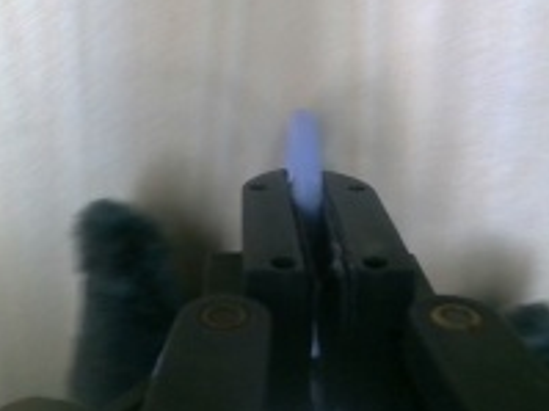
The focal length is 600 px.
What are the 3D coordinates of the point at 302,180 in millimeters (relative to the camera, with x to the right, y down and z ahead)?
(5, -4, 101)

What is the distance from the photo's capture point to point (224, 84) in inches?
4.44

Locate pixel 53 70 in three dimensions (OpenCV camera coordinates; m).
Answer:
(-0.043, -0.027, 0.115)

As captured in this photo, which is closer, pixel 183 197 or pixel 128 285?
pixel 128 285

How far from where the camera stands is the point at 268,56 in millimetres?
111

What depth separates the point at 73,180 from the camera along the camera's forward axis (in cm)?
12.2

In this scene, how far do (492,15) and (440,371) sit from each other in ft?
0.224

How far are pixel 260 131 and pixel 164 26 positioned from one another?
0.088ft

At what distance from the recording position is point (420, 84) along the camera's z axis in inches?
4.30

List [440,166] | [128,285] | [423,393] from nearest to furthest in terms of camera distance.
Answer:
1. [423,393]
2. [128,285]
3. [440,166]

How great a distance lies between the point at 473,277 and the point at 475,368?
6.0 cm

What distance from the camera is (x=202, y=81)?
11.3cm

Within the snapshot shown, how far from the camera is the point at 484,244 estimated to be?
4.62 inches

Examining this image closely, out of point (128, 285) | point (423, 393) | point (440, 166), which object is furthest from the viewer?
point (440, 166)

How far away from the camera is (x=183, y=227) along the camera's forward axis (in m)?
0.121

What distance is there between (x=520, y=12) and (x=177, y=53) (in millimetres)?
61

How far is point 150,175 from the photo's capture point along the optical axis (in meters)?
0.120

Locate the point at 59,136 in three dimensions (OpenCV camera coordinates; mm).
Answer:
(-44, -14, 119)

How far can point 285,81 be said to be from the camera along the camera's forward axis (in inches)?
4.39

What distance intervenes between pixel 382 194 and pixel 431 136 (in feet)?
0.047

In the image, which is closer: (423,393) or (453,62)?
(423,393)

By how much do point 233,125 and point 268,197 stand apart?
0.030 meters
